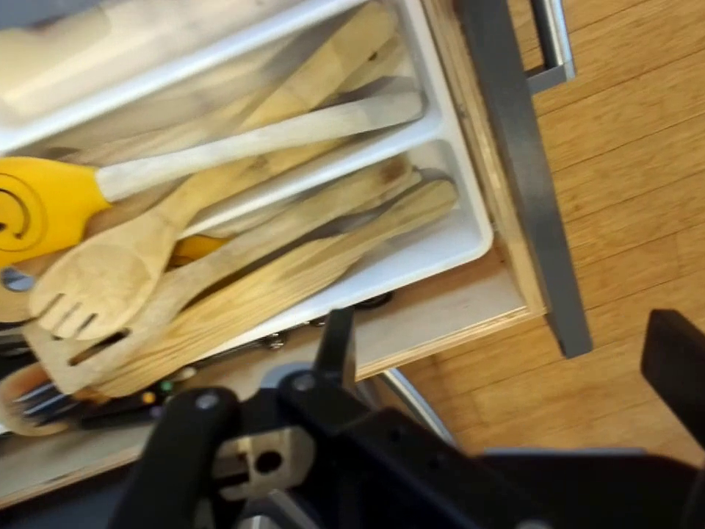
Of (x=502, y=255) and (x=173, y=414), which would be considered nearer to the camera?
(x=173, y=414)

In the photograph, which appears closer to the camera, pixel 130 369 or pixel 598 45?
pixel 130 369

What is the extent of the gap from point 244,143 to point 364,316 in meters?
0.168

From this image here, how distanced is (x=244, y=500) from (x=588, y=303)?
1401 mm

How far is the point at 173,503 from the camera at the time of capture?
0.084 metres

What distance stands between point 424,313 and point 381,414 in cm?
32.2

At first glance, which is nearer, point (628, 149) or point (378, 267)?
point (378, 267)

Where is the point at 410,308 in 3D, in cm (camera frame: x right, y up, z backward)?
(4.6, -3.5, -42.1)

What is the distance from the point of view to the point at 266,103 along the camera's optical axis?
1.146 feet

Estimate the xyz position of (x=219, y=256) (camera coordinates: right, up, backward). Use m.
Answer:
(-0.095, 0.005, -0.394)

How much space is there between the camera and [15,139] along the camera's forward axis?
353mm

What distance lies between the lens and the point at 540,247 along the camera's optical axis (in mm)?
339

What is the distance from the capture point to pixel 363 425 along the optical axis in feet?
0.305

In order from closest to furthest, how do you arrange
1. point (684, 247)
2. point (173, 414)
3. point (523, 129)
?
point (173, 414) → point (523, 129) → point (684, 247)

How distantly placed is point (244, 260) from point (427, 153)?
0.506ft

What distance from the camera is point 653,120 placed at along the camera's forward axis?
1.138 metres

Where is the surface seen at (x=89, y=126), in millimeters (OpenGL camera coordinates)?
(-166, 88, -357)

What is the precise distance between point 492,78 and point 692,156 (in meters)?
1.135

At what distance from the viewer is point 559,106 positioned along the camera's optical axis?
44.00 inches

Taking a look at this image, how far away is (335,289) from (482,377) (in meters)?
1.148

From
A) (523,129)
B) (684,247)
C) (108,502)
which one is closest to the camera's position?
(523,129)

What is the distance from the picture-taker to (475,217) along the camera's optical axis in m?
0.375

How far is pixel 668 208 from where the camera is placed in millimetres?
1235
